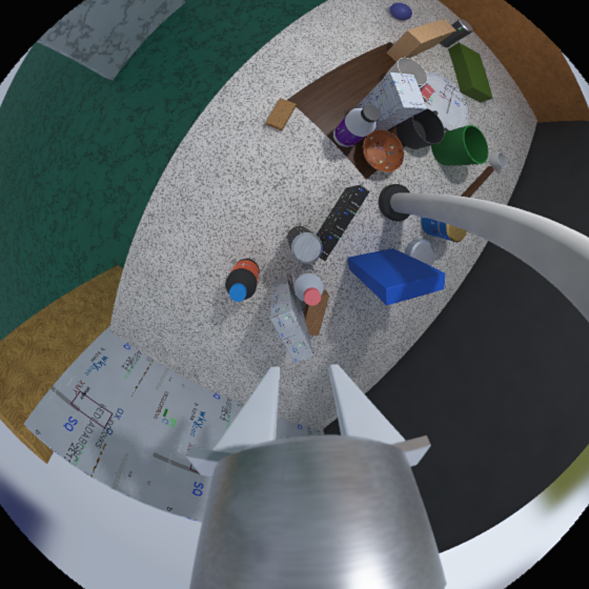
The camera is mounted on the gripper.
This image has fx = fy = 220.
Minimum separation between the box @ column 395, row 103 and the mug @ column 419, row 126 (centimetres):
3.7
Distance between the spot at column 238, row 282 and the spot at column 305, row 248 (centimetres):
13.4
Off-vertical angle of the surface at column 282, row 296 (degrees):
0
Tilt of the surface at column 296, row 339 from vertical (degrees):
90
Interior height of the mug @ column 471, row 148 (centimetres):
11.9
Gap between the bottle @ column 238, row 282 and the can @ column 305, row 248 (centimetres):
8.6
